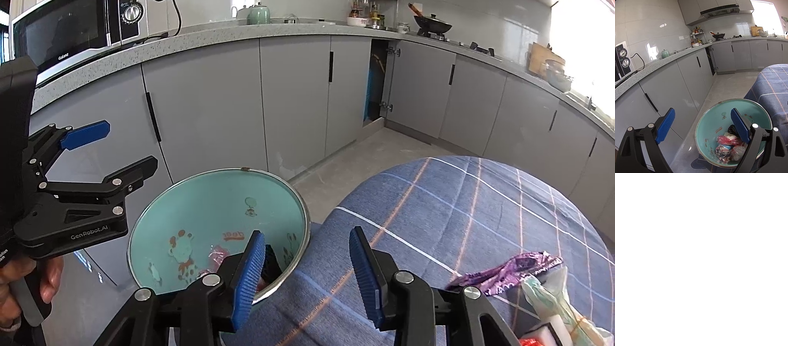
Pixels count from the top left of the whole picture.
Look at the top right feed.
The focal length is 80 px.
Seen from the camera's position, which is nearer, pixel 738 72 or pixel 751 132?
pixel 751 132

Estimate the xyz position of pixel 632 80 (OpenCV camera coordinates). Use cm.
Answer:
(-36.1, -3.2, 31.3)

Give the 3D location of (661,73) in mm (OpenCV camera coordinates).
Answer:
(-280, -90, 528)

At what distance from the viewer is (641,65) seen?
84.1 cm

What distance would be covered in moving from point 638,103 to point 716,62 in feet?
5.642

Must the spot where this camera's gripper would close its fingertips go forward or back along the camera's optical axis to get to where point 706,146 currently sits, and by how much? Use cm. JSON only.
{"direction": "forward", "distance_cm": 8.8}

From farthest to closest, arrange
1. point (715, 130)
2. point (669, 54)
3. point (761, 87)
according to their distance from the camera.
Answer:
point (669, 54) > point (715, 130) > point (761, 87)

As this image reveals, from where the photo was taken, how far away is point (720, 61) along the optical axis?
5.731 feet

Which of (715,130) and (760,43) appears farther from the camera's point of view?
(760,43)

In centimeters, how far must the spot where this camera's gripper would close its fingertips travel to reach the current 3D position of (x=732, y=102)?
18.1

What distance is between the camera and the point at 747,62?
1.531 meters

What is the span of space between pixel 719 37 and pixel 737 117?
1.969 metres

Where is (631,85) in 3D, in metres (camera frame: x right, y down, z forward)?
(-0.361, -0.004, 0.313)

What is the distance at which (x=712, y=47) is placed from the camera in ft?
5.344

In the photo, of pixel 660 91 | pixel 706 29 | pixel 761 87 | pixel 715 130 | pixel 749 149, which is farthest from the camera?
pixel 706 29

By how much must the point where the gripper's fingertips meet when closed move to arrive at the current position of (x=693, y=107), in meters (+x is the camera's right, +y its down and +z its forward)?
(-0.090, 0.197, 0.768)

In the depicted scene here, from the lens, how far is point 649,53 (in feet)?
3.082

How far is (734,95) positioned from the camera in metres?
1.178

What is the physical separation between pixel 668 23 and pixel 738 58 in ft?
5.398

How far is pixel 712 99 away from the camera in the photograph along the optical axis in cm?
123.7

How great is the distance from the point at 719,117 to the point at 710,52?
167.2 cm

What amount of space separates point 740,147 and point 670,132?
0.540 metres

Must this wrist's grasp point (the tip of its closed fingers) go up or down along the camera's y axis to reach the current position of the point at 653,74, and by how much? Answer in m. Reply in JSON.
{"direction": "up", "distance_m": 0.117}

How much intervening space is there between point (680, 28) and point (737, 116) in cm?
208.3

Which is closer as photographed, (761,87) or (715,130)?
(761,87)

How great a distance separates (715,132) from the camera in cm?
30.4

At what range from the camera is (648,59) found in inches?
36.96
